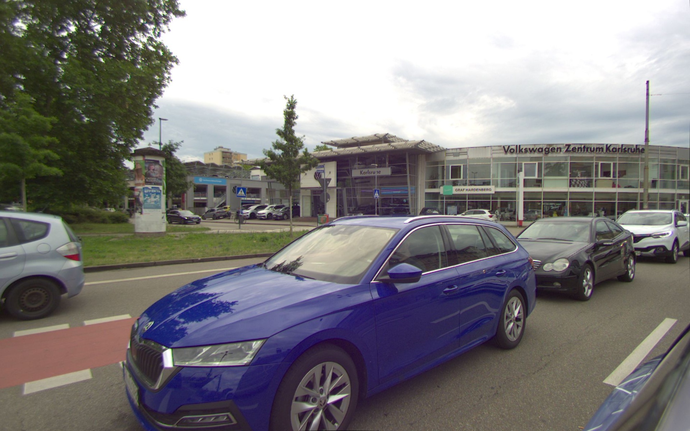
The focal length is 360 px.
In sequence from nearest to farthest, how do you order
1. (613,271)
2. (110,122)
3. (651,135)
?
(613,271)
(110,122)
(651,135)

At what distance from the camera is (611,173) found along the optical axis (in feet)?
116

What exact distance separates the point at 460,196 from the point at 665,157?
18.9 metres

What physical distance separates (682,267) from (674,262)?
0.89m

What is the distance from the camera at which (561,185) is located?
32354 mm

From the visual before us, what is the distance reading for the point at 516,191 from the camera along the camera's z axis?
112ft

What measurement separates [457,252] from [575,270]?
283 cm

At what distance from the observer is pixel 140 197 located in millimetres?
17003

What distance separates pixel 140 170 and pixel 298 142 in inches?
300

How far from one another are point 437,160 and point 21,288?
36.4 m

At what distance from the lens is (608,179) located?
105 ft

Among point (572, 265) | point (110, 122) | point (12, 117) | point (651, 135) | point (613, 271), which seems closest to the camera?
point (572, 265)

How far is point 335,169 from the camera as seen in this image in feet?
130

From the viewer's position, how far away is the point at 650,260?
10867mm

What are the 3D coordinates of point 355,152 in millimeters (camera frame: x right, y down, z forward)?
(1566, -5954, 37708)

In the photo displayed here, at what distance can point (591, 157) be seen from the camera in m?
33.3

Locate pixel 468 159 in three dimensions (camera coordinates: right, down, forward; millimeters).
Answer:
(12428, -4855, 34600)

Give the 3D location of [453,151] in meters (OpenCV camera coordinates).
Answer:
(11.23, -5.69, 35.31)

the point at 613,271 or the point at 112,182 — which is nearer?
the point at 613,271

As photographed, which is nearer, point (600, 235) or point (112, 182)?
point (600, 235)

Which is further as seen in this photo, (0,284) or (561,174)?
(561,174)

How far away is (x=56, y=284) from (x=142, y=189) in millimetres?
13209

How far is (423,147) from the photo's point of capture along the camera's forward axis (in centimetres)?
3454
